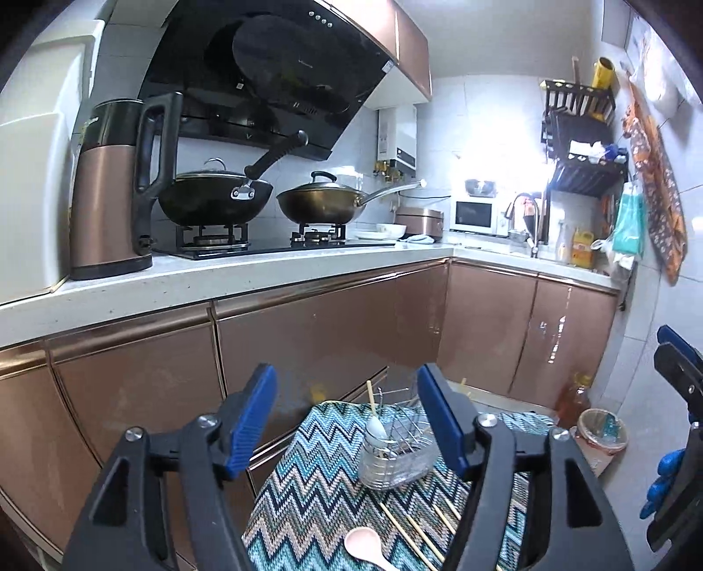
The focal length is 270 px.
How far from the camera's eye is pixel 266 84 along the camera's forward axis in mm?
644

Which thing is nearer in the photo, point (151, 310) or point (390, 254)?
point (151, 310)

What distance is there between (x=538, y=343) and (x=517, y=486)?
3.119 ft

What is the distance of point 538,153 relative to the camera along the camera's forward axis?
4.113ft

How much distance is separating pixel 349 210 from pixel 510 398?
1216mm

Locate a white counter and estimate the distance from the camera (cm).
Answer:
(246, 272), 38.5 cm

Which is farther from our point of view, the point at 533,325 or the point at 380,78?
the point at 533,325

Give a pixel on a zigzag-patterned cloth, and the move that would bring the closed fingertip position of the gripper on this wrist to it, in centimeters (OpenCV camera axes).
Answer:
[308, 488], offset (-6.5, 28.0, 22.6)

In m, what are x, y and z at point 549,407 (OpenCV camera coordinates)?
(1.046, 0.581, 1.017)

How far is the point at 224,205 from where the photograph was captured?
53.0cm

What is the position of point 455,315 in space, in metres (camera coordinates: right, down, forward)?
(0.545, 0.101, 1.292)

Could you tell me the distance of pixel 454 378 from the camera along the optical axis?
4.422 ft

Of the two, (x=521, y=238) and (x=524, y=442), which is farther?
(x=521, y=238)

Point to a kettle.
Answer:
(114, 189)

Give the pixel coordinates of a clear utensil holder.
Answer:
[398, 453]

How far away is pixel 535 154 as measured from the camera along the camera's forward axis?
1.27 m

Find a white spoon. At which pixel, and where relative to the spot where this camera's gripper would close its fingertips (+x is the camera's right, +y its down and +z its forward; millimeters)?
[377, 428], offset (40, 148, 208)

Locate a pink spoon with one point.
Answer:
(365, 545)

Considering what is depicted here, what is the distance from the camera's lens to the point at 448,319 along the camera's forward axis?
1318mm

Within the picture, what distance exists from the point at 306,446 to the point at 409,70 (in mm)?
1501

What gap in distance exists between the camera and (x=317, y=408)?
571 millimetres

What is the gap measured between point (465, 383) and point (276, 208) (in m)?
1.28

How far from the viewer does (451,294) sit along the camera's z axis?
129.1cm
